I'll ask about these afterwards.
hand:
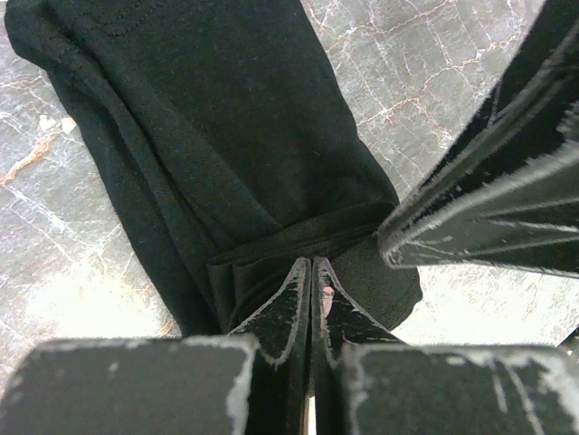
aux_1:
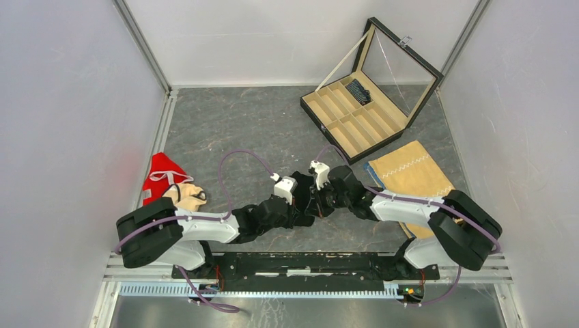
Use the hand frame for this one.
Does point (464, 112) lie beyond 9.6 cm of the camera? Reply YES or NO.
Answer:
YES
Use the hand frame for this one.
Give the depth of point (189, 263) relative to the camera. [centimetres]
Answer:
roughly 15.2 cm
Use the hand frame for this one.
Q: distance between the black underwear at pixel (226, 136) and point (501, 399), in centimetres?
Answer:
roughly 14.4 cm
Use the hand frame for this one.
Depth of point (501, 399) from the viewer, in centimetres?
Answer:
roughly 3.0 cm
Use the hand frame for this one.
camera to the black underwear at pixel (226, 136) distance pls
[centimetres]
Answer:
roughly 15.9 cm
